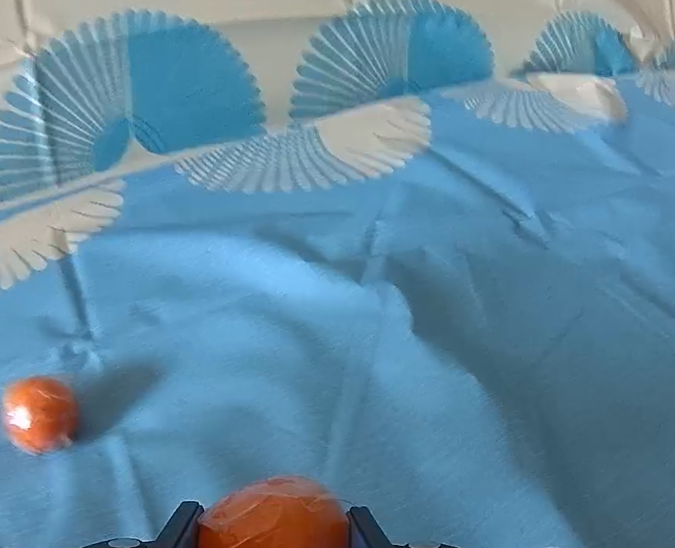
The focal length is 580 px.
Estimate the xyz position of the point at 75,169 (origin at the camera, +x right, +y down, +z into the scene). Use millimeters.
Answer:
(-240, -106, 509)

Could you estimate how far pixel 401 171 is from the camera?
0.483m

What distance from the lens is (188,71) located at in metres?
0.530

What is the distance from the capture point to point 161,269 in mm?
375

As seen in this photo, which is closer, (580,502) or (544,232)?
(580,502)

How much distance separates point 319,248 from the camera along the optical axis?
0.384m

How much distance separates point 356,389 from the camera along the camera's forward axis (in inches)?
10.79

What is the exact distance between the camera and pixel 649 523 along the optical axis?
0.200m

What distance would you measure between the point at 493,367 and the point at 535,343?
0.035m

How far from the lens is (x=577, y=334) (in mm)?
306

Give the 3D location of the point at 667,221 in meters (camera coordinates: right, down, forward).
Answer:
(0.260, -0.051, 0.414)

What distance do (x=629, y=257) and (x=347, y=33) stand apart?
37.0cm

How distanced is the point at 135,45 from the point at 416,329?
0.385 m

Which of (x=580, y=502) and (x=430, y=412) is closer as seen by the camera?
(x=580, y=502)

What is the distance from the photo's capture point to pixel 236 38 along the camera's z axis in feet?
1.774

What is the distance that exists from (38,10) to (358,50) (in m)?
0.322

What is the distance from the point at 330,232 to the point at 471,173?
15.2 cm

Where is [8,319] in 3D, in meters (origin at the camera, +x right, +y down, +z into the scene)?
(-0.214, 0.023, 0.343)

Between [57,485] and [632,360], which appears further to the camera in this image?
[632,360]

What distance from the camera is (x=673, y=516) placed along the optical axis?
7.93 inches

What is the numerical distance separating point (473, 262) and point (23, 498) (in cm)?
29.0

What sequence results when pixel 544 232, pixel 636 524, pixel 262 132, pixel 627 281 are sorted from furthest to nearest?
pixel 262 132 > pixel 544 232 > pixel 627 281 > pixel 636 524

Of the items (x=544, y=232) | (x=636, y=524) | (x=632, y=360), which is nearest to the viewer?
(x=636, y=524)
